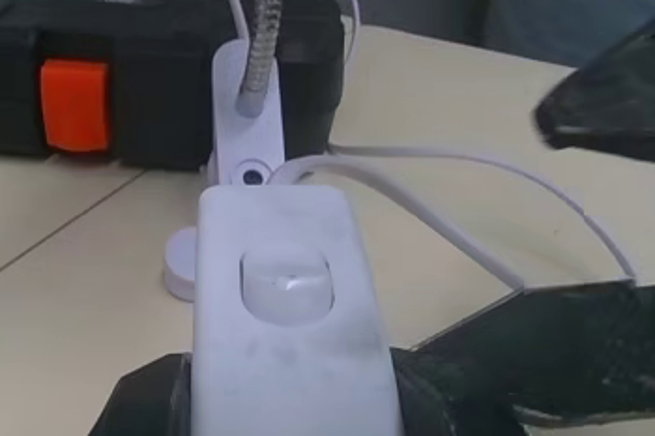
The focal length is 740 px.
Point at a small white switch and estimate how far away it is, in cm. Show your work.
Position in the image: (285, 276)
Endpoints: (242, 284), (332, 284)
Apparent size = 332 - 242 = 90 px
True size ≈ 1.1 cm
Distance from the camera = focal length · true size / apparent size = 740 · 1.1 / 90 = 9.0 cm
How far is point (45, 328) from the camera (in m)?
0.265
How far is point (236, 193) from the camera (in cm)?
11.0
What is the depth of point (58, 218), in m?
0.326
